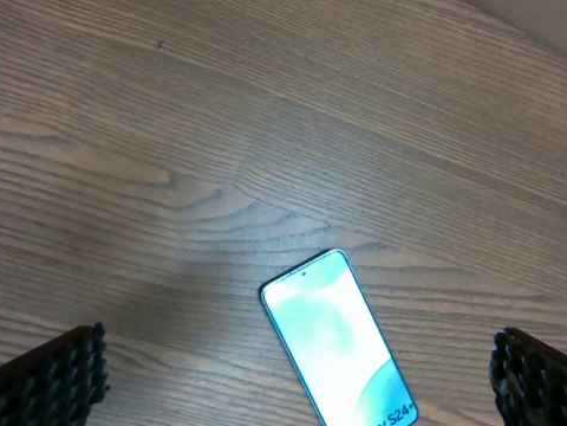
> Work out how far the surface at <515, 200> is from the camera's viewpoint. [cm]
About 36.5 cm.
> Estimate the camera's range to the surface at <528, 362>. [cm]
It's about 8.1 cm away.
> What is the distance between the camera and the surface at <467, 38>, in cm?
Roughly 36.9 cm from the viewpoint.
> Camera-to-surface at <195, 341> range, in cm?
I'd say 28.2 cm.
> Find the difference in distance from the camera, the surface at <233, 386> versus the surface at <76, 370>. [cm]
The surface at <233, 386> is 20.3 cm farther back.
> The surface at <235, 359> is how far from the camera, in cm?
Somewhere near 28.8 cm.
